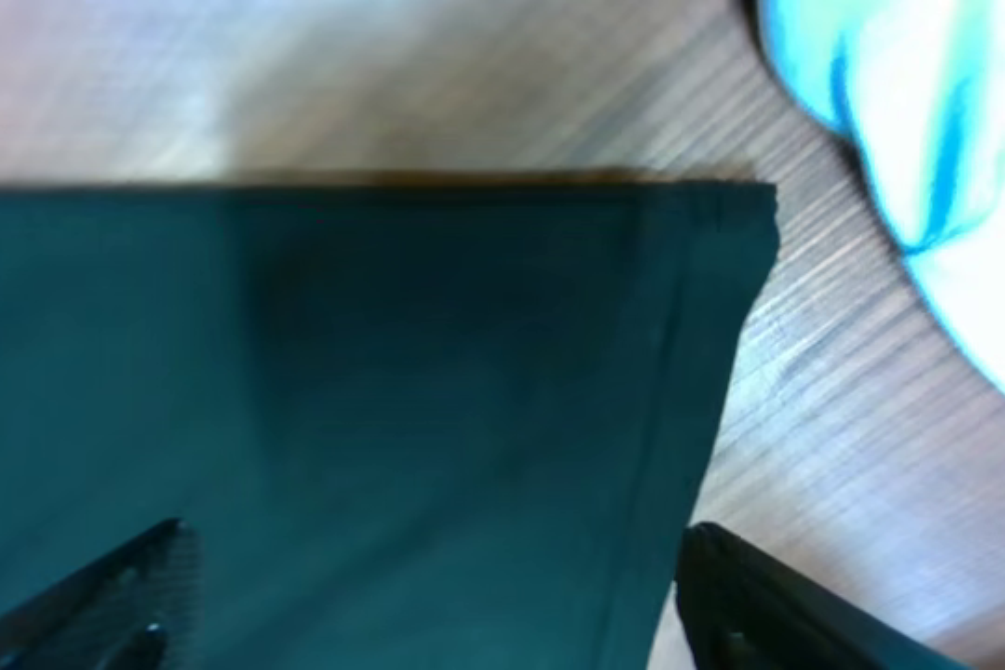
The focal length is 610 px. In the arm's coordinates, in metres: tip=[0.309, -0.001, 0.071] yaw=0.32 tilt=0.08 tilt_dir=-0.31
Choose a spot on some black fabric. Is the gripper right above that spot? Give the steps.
Black fabric: pixel (388, 378)
Where the gripper would land: (421, 327)
Offset right in the picture: about -0.010 m
Offset up in the picture: about -0.017 m
Picture right, in the arm's axes = (cos(yaw), sin(yaw)) = (cos(0.32), sin(0.32)) = (0.949, 0.315)
Picture up, in the arm's axes = (-sin(yaw), cos(yaw)) = (-0.315, 0.949)
Move = offset right * picture right + offset up * picture up = -0.010 * (0.949, 0.315) + (-0.017) * (-0.315, 0.949) = (-0.004, -0.019) m
New position = tip + move = (0.309, -0.001) + (-0.004, -0.019) = (0.305, -0.020) m
Length of the move = sqrt((-0.004)^2 + (-0.019)^2) = 0.019 m
Lined up (within 0.02 m)? 0.019 < 0.02, so yes
